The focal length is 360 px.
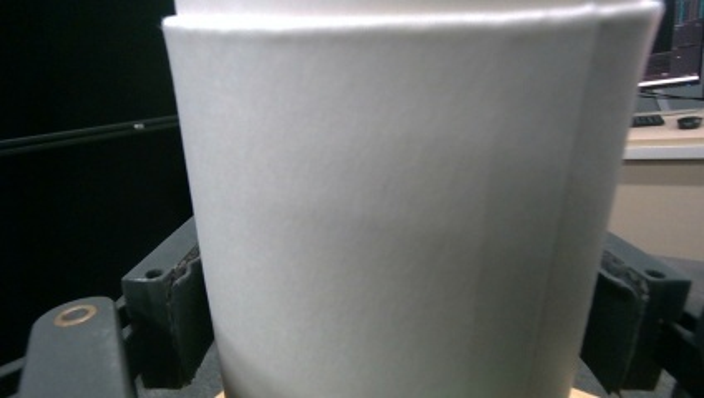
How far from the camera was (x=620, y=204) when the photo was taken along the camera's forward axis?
1.28 metres

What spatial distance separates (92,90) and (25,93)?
0.483ft

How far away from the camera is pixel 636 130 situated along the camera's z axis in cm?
135.3

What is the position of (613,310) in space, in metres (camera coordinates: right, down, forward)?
(0.051, 0.022, 0.069)

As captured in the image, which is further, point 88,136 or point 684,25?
point 684,25

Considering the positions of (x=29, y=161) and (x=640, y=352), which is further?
(x=29, y=161)

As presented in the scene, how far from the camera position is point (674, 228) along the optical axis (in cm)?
120.0

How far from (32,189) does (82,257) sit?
0.796ft

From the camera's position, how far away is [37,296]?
103.5 centimetres

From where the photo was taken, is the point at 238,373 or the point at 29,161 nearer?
the point at 238,373

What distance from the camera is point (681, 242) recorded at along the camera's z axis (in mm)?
1205

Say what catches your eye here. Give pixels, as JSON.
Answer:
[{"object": "cup", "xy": [399, 199]}]

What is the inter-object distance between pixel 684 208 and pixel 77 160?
74.60 inches

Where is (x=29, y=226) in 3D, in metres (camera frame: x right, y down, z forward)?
(-0.894, 0.077, 0.994)

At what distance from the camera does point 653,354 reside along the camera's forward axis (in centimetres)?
6.7

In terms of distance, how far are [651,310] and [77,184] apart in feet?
4.32

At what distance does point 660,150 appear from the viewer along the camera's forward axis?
1143 mm

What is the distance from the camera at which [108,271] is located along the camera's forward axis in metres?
1.16
